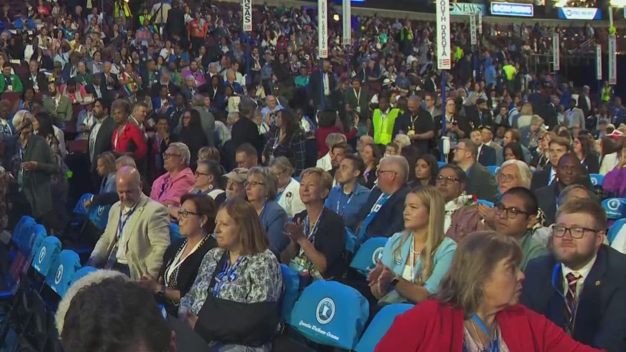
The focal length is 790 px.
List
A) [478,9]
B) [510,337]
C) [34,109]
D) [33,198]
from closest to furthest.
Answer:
[510,337]
[33,198]
[34,109]
[478,9]

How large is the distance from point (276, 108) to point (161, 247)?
801 centimetres

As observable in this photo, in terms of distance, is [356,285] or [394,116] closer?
[356,285]

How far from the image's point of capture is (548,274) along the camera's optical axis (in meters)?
3.45

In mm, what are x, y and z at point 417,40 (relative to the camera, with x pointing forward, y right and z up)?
(32238, 4255, 5525)

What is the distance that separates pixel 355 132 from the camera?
12.3m

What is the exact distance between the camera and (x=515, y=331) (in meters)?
2.61

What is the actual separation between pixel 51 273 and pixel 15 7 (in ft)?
56.3

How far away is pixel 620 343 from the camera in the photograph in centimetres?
322

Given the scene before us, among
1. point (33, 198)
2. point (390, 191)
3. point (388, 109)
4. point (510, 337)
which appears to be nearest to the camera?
point (510, 337)

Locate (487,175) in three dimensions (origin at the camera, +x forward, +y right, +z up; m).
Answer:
(7.35, 1.60, 0.00)

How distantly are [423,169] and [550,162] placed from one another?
65.8 inches

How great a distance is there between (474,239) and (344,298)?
1.35 meters

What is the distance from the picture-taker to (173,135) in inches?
410

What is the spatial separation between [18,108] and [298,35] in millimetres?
16502

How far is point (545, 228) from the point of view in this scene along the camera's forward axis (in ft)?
15.8

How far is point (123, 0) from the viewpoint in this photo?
20.8m

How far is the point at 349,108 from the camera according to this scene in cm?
1343

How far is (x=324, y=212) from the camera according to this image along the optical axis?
5424 mm

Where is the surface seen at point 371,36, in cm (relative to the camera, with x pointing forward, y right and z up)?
(3058, 225, 537)

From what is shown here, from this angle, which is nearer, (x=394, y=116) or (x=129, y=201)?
(x=129, y=201)

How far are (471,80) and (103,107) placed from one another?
44.1 feet

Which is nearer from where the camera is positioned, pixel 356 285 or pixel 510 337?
pixel 510 337
